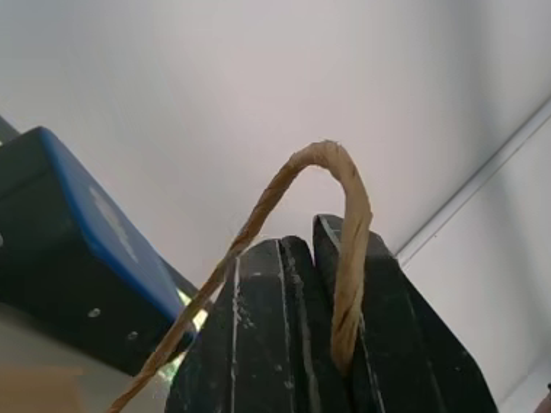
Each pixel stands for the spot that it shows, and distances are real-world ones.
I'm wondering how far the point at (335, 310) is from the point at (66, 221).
492 millimetres.
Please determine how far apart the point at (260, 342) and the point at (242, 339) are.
2 millimetres.
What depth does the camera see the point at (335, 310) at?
65 millimetres.
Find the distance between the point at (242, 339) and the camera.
63 millimetres.
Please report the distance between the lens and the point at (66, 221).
515 millimetres.
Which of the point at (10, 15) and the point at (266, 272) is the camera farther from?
The point at (10, 15).
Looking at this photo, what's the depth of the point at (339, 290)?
65 millimetres.
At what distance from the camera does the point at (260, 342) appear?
62 millimetres.
